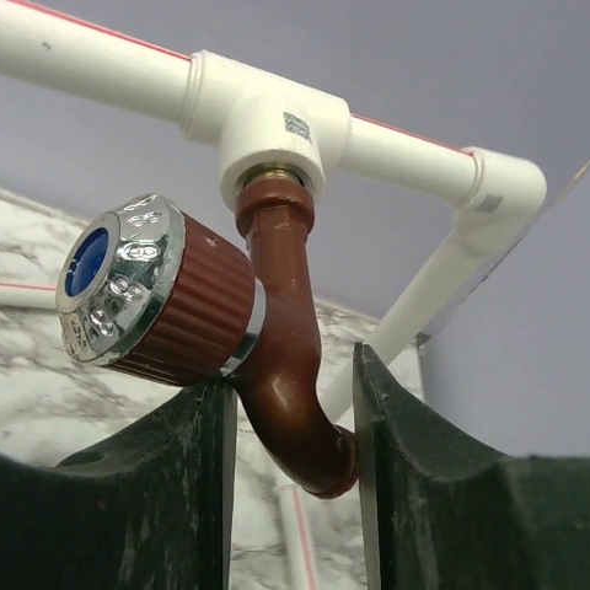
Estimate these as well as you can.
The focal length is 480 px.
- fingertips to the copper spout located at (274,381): 0.03 m.
